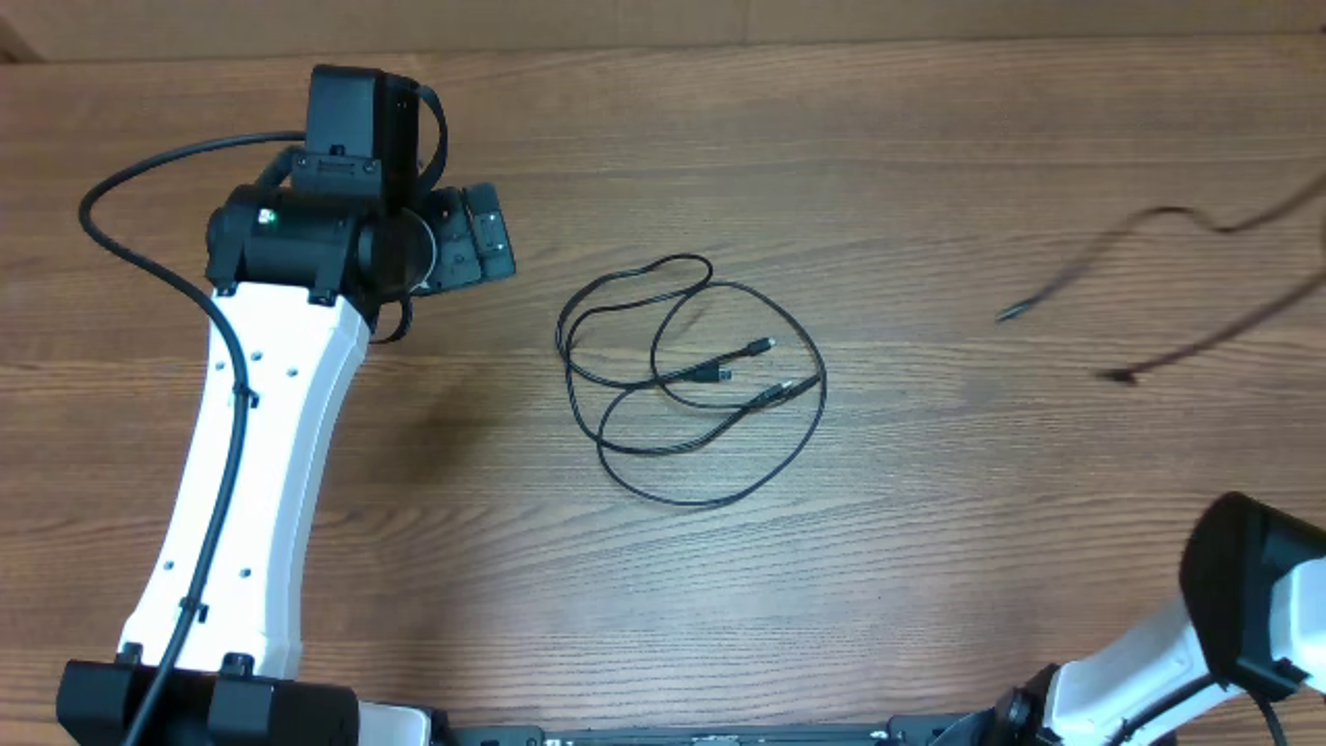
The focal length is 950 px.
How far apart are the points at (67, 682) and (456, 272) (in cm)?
34.0
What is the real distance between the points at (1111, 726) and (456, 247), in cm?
54.1
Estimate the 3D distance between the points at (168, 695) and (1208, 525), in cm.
54.8
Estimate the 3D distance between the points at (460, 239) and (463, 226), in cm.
0.9
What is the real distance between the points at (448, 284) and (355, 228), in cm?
18.4
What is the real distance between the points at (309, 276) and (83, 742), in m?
0.223
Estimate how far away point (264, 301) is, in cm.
45.0
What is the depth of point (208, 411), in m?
0.434
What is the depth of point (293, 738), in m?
0.409
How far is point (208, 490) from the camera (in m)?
0.419
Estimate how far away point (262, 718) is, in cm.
38.3
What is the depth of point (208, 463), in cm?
42.5
